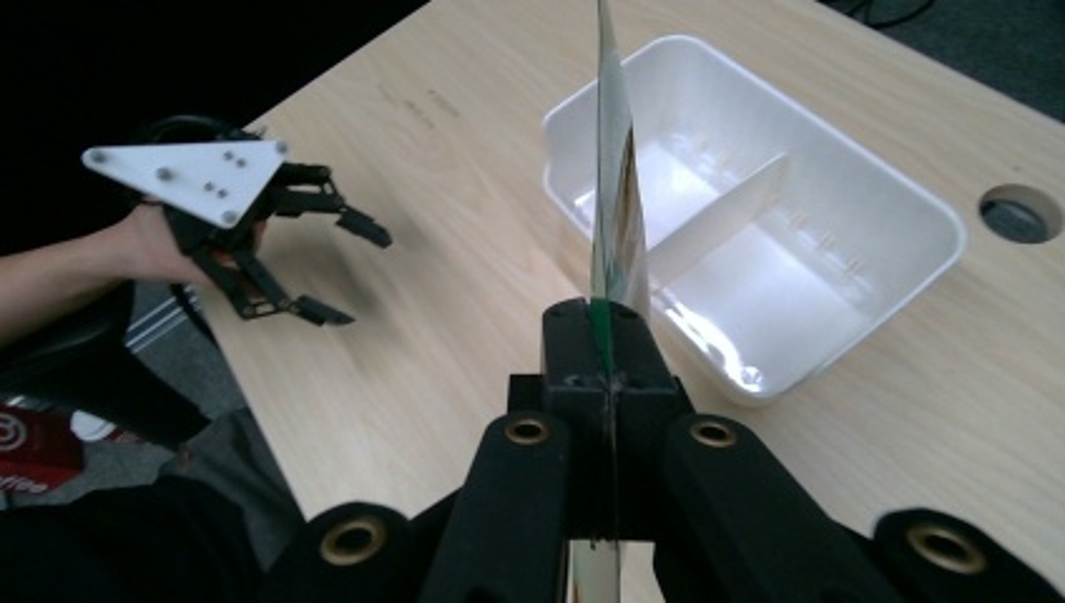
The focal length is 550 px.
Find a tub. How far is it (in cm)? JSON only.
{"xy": [867, 295], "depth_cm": 36.2}
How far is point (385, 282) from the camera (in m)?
0.451
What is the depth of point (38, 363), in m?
0.430
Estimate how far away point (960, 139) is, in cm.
40.9
